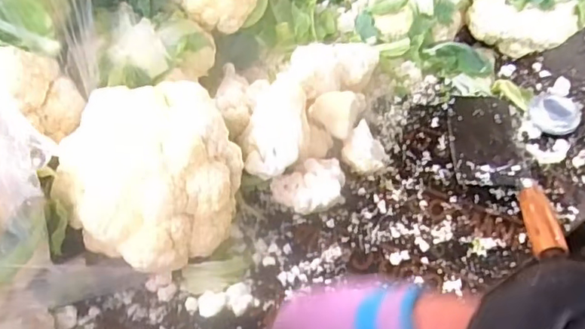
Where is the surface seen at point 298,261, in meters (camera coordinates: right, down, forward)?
(0.006, 0.101, 0.570)

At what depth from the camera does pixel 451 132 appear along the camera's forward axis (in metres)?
0.71

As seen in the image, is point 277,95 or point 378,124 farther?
point 378,124

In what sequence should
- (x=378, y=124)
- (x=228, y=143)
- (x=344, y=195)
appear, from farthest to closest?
(x=378, y=124) > (x=344, y=195) > (x=228, y=143)

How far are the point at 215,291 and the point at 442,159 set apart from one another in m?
0.33

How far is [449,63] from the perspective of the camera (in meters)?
0.80

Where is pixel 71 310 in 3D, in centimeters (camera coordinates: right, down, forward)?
(-21.1, 13.9, 51.8)

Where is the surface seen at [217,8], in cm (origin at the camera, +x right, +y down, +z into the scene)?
(-9.5, -19.8, 69.2)

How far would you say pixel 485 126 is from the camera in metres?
0.71

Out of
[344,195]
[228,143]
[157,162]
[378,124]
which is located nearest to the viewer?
[157,162]

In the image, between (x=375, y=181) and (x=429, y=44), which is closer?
(x=375, y=181)

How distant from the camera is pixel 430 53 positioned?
786 mm

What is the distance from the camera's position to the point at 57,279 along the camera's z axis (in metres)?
0.50

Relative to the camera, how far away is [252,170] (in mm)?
588

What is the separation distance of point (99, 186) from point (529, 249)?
0.44 metres

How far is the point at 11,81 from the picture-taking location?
51.8 centimetres

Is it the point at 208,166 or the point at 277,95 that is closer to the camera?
the point at 208,166

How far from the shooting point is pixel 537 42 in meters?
0.79

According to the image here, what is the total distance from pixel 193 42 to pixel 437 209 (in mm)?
357

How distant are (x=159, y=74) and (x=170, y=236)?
0.23m

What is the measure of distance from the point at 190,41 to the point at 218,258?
276mm

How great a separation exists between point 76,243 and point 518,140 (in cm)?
53.9

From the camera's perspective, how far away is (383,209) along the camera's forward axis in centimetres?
62.1
